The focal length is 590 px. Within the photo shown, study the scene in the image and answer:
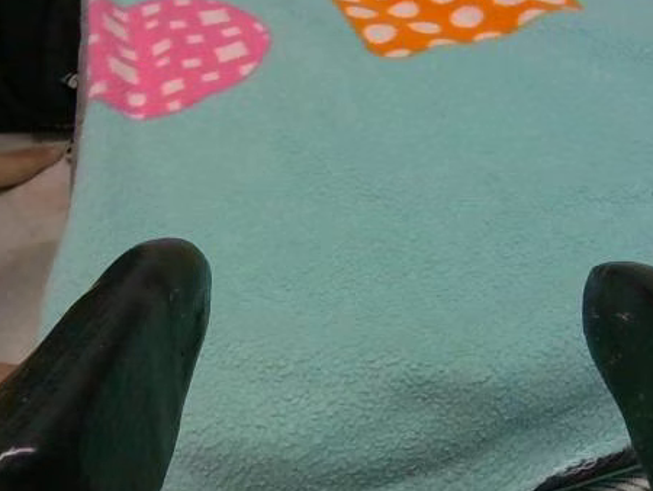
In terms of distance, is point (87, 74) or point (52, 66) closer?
point (87, 74)

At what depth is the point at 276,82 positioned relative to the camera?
312 millimetres

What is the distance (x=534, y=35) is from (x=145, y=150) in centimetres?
21.4

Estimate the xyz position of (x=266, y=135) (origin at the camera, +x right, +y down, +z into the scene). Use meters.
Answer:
(-0.028, -0.052, 0.281)

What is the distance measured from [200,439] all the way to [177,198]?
0.364 feet

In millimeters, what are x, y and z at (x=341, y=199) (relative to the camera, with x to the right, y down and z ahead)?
(6, -19, 246)

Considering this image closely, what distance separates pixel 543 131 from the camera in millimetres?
262

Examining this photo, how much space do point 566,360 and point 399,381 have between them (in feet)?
0.177

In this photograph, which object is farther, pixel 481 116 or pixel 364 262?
pixel 481 116

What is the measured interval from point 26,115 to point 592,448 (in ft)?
3.259

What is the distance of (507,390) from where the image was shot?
0.185 meters

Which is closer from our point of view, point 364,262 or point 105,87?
point 364,262

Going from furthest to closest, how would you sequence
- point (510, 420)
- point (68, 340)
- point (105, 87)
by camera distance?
point (105, 87)
point (510, 420)
point (68, 340)

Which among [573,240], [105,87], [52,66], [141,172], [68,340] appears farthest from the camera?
[52,66]

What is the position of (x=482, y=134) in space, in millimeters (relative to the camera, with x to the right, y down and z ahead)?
(71, -50, 265)

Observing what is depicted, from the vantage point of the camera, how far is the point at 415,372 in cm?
19.0

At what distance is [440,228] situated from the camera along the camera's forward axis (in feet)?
0.750

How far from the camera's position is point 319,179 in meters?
0.256

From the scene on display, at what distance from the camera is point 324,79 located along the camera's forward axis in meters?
0.308

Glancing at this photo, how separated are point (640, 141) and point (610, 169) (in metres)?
0.025

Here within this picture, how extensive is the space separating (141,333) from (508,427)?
5.77 inches

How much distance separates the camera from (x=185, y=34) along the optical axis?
35.8cm

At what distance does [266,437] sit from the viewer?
0.596ft
